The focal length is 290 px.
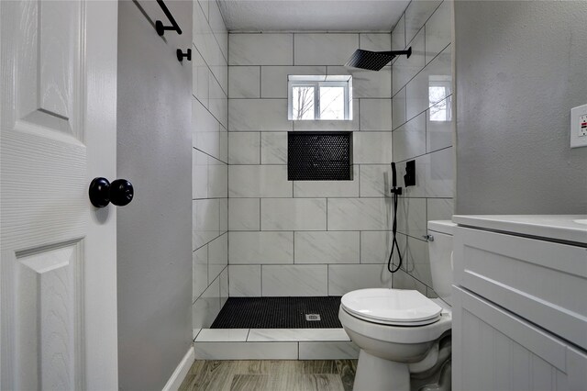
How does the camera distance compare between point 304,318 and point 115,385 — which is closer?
point 115,385

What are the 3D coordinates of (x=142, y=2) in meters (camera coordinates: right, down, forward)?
(-0.57, -0.73, 1.10)

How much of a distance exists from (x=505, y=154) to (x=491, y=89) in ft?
1.04

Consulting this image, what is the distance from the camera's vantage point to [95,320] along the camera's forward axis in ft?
1.91

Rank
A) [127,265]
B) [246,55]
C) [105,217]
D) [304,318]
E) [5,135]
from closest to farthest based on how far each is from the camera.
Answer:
[5,135] → [105,217] → [127,265] → [304,318] → [246,55]

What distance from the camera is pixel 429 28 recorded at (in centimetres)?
181

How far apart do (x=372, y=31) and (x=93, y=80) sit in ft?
8.50

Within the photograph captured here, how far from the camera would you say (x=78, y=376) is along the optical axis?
537mm

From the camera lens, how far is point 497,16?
1.25m

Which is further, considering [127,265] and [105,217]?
[127,265]

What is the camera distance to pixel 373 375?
4.23ft

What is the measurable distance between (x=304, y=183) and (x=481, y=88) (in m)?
1.50

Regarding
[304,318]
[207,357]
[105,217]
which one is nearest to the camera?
[105,217]

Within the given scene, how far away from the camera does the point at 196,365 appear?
1682 mm

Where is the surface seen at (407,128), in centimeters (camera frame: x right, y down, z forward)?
(87, -50, 219)

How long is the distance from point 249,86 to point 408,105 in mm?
1340

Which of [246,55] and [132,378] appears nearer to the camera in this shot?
[132,378]

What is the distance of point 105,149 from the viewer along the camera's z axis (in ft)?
2.04

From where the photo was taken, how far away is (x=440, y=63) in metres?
1.67

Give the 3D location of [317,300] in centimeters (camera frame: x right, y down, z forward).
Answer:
(21, 90, 246)

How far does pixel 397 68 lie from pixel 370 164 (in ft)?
2.68

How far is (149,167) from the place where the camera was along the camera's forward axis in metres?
1.17

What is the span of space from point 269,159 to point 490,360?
6.91 feet
